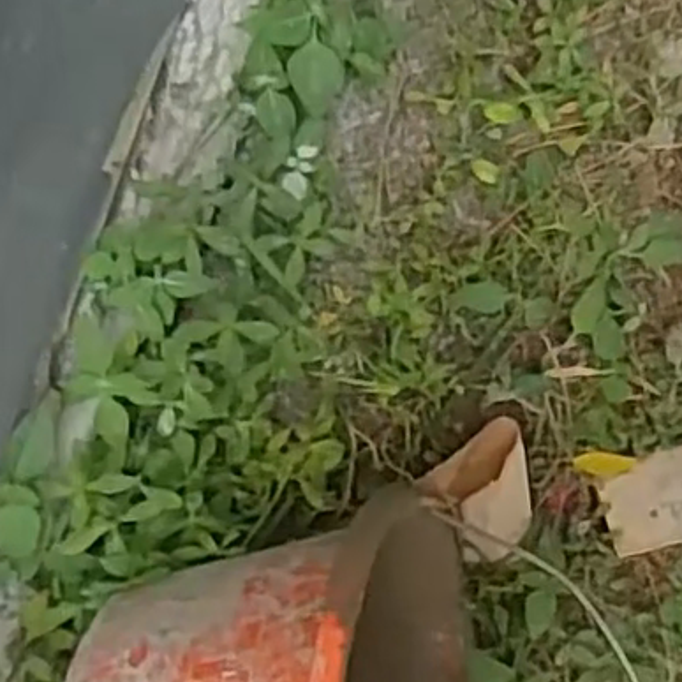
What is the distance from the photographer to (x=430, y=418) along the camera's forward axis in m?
0.609

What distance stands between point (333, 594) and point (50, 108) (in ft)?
0.766

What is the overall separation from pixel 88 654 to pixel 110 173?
23.7 centimetres

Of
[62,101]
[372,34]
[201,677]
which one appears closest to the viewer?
[62,101]

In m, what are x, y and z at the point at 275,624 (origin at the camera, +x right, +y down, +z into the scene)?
(-0.029, 0.128, 0.474)

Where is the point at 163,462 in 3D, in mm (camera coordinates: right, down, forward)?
(-96, 66, 568)

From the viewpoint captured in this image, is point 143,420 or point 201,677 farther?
point 143,420

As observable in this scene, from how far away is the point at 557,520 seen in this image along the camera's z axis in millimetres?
596

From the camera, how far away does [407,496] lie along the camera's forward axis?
53.8 centimetres

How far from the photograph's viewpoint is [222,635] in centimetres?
48.4

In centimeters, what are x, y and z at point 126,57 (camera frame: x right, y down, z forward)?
(-9.3, -12.2, 44.3)

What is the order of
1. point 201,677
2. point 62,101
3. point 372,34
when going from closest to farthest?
point 62,101, point 201,677, point 372,34

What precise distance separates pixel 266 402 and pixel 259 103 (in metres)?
0.164

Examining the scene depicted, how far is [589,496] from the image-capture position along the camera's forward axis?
59.1 centimetres

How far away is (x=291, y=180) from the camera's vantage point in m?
0.541

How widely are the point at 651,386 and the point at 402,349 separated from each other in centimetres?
14.4

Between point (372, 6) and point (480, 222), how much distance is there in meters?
0.136

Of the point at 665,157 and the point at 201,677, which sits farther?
the point at 665,157

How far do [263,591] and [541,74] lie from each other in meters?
0.301

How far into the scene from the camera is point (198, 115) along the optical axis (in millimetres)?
530

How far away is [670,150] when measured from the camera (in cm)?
56.9

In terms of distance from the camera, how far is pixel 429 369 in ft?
1.899
